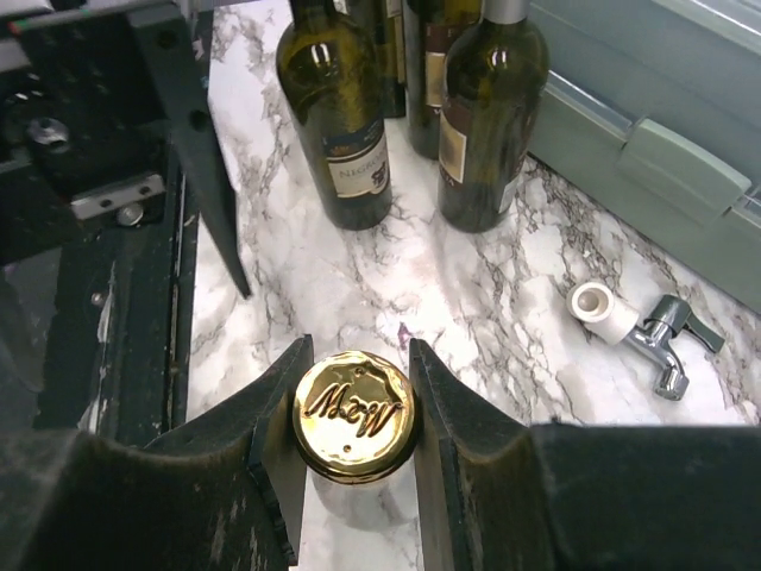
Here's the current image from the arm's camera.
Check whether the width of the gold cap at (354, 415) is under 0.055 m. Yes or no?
Yes.
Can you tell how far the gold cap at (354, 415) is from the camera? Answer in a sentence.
The camera sees the gold cap at (354, 415) at a depth of 4.1 in.
